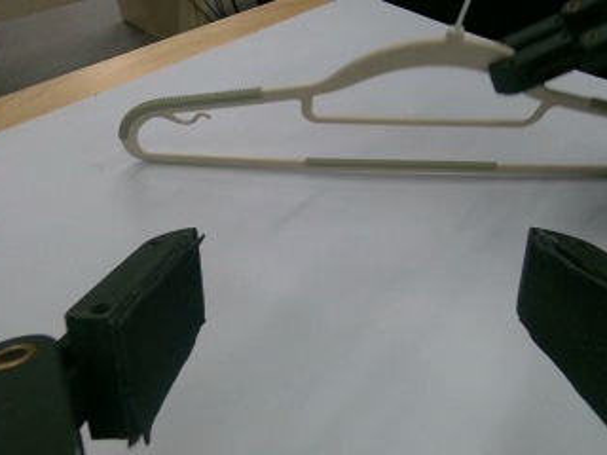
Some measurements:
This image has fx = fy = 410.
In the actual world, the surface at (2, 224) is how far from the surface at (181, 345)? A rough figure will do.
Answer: 0.26 m
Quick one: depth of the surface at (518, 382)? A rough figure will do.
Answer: 0.21 m
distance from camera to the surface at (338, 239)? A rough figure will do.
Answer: 0.27 m
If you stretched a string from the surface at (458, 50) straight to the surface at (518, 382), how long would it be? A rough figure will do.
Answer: 0.18 m
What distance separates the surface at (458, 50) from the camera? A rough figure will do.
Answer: 0.21 m
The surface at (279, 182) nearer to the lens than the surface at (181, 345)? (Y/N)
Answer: N
